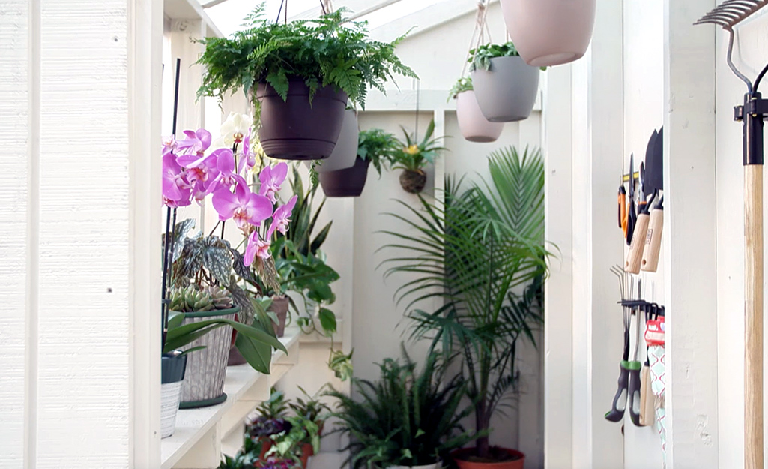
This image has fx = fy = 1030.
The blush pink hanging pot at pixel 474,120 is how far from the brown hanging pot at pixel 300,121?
3.9 feet

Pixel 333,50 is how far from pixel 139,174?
2.4 feet

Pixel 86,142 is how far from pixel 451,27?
10.1 feet

